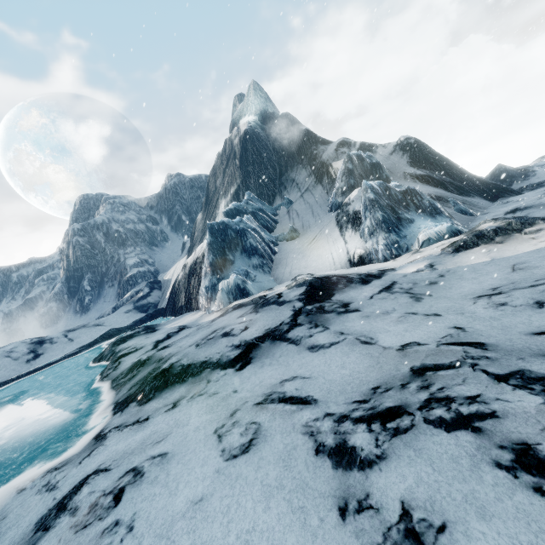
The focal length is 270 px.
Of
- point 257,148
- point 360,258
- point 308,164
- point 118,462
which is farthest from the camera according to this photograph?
point 257,148

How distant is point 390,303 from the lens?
9180mm

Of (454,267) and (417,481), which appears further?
(454,267)

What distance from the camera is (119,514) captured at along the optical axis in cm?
405

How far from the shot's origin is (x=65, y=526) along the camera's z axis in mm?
4250

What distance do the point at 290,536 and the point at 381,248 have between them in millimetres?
17119

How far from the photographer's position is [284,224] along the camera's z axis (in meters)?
32.7

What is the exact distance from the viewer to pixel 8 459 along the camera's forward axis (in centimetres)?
908

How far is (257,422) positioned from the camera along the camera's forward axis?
5.11m

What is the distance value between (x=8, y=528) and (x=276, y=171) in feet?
136

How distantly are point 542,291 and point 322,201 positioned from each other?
2743 cm

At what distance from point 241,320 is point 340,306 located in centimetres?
448

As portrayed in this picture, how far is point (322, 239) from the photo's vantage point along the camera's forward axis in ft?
79.8

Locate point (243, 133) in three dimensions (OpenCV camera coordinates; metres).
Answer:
(-4.69, -22.88, 44.78)

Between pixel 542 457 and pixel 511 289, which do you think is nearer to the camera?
pixel 542 457

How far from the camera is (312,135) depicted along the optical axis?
137 feet

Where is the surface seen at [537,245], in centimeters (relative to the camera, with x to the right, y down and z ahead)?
(965, -98, 991)

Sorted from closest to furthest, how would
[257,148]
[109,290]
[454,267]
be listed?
[454,267], [257,148], [109,290]

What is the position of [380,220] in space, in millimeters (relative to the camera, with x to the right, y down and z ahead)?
(7715, -3751, 19516)

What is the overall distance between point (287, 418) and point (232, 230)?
75.2ft

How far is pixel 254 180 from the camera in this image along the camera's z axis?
40.2 meters

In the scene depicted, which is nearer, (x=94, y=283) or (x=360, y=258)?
(x=360, y=258)

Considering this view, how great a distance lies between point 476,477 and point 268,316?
28.5 feet
